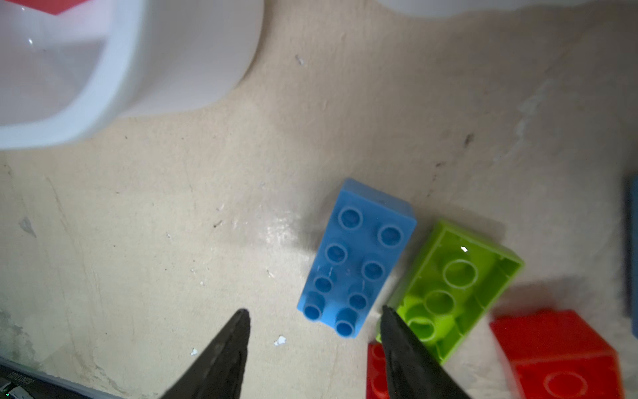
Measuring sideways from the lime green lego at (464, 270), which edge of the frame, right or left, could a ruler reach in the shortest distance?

right

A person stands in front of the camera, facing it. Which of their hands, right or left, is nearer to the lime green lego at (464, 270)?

left

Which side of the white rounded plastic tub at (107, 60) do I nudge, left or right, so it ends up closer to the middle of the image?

left

